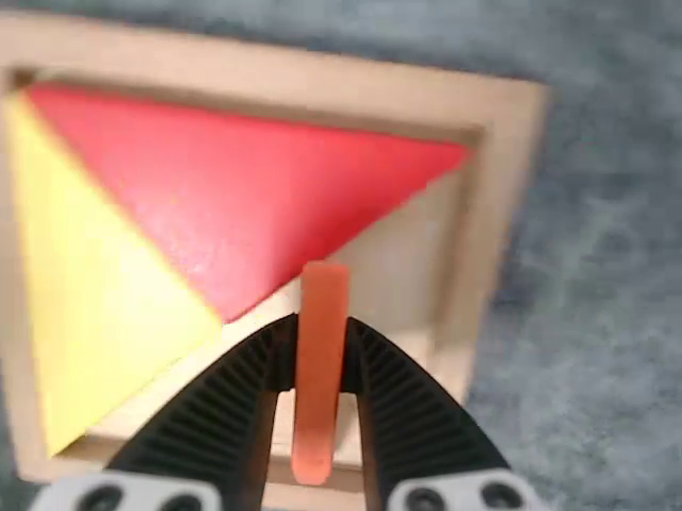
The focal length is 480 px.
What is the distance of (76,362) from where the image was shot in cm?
13.4

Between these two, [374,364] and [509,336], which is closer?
[374,364]

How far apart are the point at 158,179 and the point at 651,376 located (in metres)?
0.137

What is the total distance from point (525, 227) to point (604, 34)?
0.046m

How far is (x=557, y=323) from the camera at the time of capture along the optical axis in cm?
12.6

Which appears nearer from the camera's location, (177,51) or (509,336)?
(177,51)

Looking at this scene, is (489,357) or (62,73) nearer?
(62,73)

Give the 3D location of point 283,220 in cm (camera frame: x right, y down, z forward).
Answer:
(-1.6, -0.9, 11.7)

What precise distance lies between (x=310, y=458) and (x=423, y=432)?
0.038 m

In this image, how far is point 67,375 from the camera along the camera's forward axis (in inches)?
5.32

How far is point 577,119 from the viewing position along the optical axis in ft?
0.366

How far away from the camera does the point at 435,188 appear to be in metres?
0.116

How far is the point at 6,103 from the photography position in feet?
0.367

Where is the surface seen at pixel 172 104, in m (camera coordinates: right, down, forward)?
(-0.041, -0.035, 0.111)

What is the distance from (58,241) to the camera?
0.123 m

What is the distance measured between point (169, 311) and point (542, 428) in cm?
10.8

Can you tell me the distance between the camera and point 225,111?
0.369 feet
